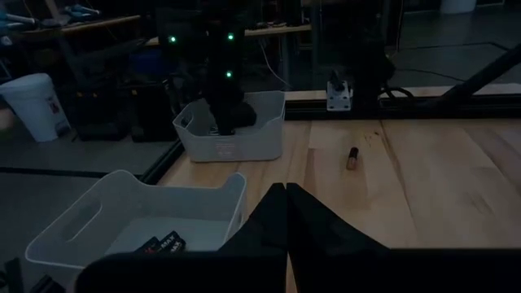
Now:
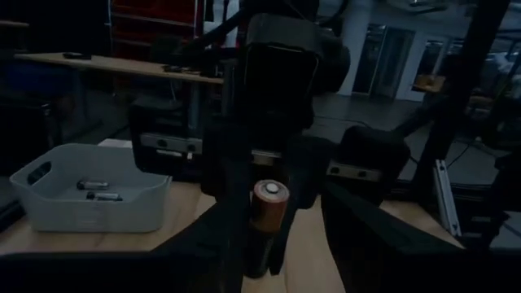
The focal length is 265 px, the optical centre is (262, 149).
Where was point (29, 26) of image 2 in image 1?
[140, 17]
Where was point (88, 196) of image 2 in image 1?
[221, 134]
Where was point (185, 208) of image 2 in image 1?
[298, 141]
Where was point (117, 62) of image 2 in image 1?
hidden
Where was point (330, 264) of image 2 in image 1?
[454, 181]
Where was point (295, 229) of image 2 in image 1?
[410, 152]
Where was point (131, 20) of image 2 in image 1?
out of view
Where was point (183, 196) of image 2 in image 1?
[295, 131]
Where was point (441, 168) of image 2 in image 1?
out of view
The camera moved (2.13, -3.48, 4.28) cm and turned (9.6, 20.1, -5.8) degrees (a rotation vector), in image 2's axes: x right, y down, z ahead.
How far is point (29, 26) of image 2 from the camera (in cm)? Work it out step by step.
Match in image 1: (140, 17)
Lens distortion: small
Corrected for the turn = (140, 17) rotated by (-9.6, -20.1, 5.8) degrees = (33, 25)
Shift in x = 33 - 29 = 4 px, too small to triangulate
Depth by eye ≈ 279.0 cm
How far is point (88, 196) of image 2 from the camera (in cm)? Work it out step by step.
Match in image 1: (221, 134)
Lens distortion: small
Corrected for the turn = (221, 134) rotated by (-9.6, -20.1, 5.8) degrees = (115, 170)
Shift in x = 115 - 88 = 27 px
Pixels from centre = 115 - 262 = -147 px
Depth = (focal length · move right - pixels from centre · move ahead) / shift = (265 · 2.13 - (-147) · 4.28) / 27 = (564.45 - (-629.16)) / 27 = 1193.61 / 27 = 44.2 cm
